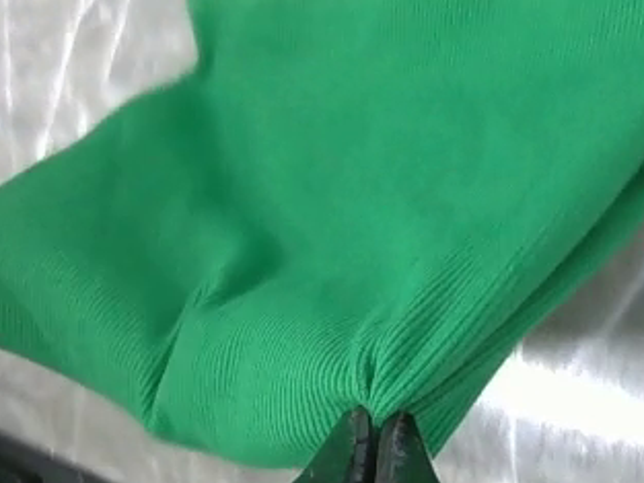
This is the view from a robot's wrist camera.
<question>which of the spot at [354, 401] and the spot at [573, 451] does the camera see from farther away
a: the spot at [354, 401]
b: the spot at [573, 451]</question>
<answer>b: the spot at [573, 451]</answer>
<question>the depth at the spot at [575, 107]?
a: 9in
b: 5in</question>
<answer>a: 9in</answer>
<question>How far is the spot at [610, 299] from me, looking through this camera?
a: 10in
b: 5in</question>
<answer>a: 10in</answer>
